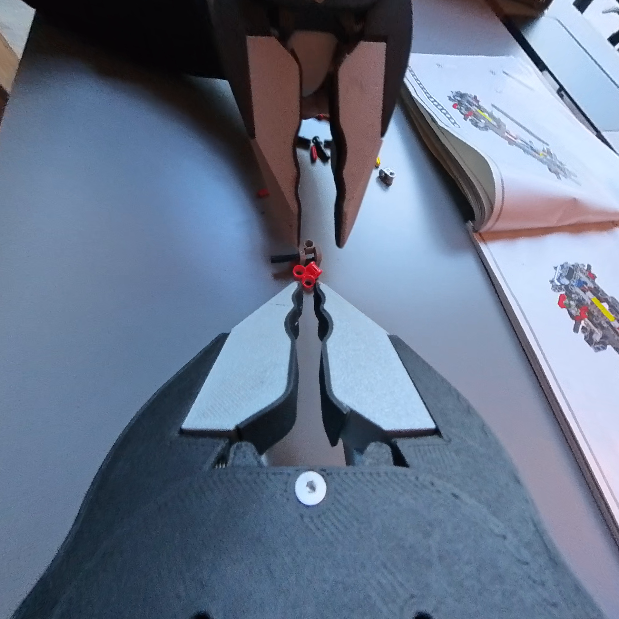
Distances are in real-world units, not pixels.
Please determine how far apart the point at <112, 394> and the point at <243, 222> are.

about 141 mm

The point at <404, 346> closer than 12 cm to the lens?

yes

